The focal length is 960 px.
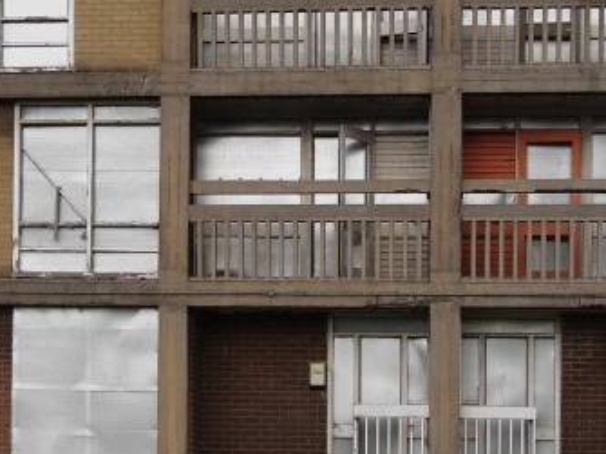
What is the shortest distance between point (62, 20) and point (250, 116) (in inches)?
96.4

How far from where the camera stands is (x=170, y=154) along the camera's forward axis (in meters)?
10.8

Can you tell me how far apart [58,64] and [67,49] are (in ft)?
0.65

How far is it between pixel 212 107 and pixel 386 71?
6.94 ft

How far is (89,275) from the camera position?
11.1 metres

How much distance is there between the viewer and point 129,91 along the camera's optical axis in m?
10.8

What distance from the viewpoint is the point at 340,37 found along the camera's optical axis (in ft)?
36.8

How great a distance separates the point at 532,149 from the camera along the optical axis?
456 inches

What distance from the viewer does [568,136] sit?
11512 millimetres

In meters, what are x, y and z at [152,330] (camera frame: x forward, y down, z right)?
(10.95, 1.17, -1.70)

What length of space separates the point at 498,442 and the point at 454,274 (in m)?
2.12

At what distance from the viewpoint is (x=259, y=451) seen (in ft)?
37.6

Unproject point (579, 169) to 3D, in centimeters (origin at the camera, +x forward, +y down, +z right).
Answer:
(1146, -70, 333)

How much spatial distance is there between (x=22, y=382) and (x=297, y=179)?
393cm

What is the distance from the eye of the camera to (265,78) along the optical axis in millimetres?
10804

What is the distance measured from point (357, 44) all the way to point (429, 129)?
1.34m

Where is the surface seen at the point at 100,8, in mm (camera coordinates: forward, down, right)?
(10991, -2511, -2318)

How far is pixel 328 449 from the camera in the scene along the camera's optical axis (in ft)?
37.6
